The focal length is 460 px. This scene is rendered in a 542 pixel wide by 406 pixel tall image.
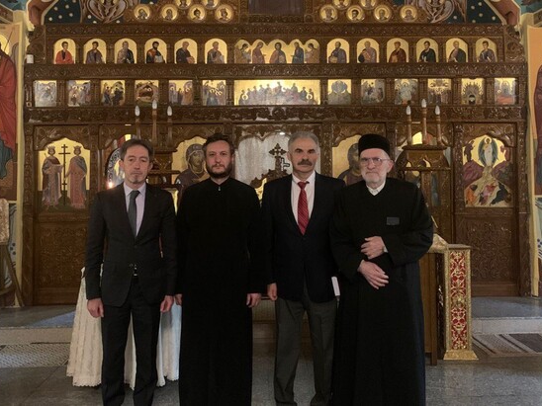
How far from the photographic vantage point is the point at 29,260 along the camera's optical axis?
7607mm

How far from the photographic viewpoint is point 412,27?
789 centimetres

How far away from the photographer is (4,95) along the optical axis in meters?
7.62

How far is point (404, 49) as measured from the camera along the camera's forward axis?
7.96 metres

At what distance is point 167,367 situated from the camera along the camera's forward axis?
4441 mm

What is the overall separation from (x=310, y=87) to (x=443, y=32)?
2477mm

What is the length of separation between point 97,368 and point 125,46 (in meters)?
5.55

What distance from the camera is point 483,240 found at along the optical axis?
7794mm

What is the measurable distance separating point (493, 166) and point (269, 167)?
3.82 metres

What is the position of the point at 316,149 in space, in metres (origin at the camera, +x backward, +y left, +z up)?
(-3.53, -0.34, 0.41)

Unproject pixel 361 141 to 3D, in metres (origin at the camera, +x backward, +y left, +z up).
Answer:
(-3.27, -0.64, 0.43)

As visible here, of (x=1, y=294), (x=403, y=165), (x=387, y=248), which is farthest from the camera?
(x=1, y=294)

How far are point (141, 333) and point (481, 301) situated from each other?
226 inches

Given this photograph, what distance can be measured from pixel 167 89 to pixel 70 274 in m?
3.45

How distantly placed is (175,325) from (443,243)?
2.99 metres

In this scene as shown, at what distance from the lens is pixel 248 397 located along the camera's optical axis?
11.5 feet

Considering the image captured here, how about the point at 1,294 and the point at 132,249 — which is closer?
the point at 132,249

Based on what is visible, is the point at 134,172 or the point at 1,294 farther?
the point at 1,294

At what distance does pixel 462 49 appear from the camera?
26.2ft

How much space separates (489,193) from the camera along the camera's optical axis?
786 centimetres

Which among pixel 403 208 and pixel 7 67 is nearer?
pixel 403 208

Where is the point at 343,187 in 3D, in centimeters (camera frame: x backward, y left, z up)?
(-354, -56, 12)

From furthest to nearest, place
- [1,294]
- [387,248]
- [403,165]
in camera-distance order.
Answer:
[1,294]
[403,165]
[387,248]
